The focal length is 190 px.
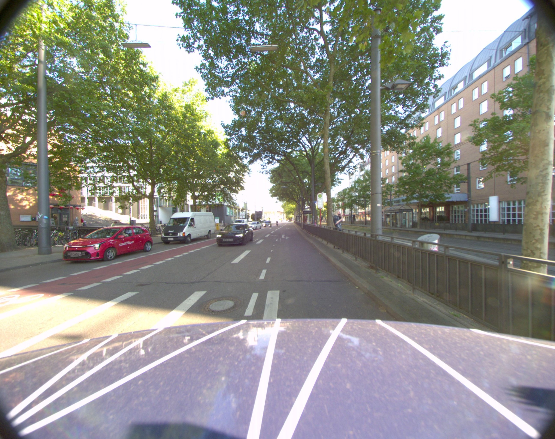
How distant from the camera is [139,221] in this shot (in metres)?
56.4

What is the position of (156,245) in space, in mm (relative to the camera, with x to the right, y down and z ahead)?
(-9278, 1832, 14777)

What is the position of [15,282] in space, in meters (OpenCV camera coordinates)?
(-8.11, 1.87, 6.01)

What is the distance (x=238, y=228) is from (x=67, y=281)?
10.5 meters

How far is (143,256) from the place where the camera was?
402 inches

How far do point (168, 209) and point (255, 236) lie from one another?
2444 inches

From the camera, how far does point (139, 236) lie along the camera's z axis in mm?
10314

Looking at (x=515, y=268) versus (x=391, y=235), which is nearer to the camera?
(x=515, y=268)

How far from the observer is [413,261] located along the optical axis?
3411mm

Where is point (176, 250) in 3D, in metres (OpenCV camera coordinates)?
(-6.27, 1.76, 12.02)

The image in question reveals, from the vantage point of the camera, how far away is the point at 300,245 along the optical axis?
40.7 ft

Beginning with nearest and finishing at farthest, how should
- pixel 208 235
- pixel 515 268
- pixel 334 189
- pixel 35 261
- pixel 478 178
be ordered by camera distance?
pixel 515 268, pixel 35 261, pixel 208 235, pixel 478 178, pixel 334 189

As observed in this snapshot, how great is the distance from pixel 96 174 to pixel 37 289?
64.6ft

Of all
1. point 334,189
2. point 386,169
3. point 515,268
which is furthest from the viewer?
point 386,169

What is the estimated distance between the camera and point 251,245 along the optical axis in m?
13.0

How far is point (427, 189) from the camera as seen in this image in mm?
22355

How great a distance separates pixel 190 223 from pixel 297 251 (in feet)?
31.6

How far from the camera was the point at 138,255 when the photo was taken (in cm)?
1033

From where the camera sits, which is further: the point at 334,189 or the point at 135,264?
the point at 334,189

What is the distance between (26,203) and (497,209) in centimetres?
6544

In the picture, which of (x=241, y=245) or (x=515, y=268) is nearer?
(x=515, y=268)

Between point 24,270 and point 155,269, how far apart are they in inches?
201

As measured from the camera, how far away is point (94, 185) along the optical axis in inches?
748
